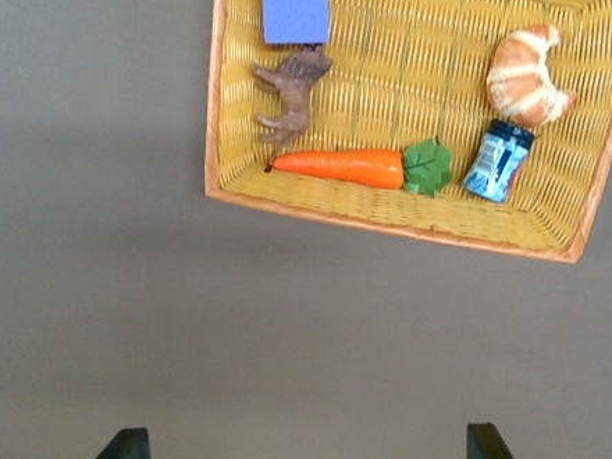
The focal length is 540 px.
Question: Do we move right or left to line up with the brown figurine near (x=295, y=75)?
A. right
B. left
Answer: B

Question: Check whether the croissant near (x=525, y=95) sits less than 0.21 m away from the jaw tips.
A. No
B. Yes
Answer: A

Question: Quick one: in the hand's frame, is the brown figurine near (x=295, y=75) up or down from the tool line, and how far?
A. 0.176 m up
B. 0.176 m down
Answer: A

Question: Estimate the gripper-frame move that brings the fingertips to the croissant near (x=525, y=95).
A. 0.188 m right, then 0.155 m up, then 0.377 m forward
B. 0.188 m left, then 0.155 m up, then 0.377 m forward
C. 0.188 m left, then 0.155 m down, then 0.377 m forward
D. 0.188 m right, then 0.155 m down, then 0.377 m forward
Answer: A

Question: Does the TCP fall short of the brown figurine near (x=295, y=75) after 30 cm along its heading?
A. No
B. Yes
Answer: B

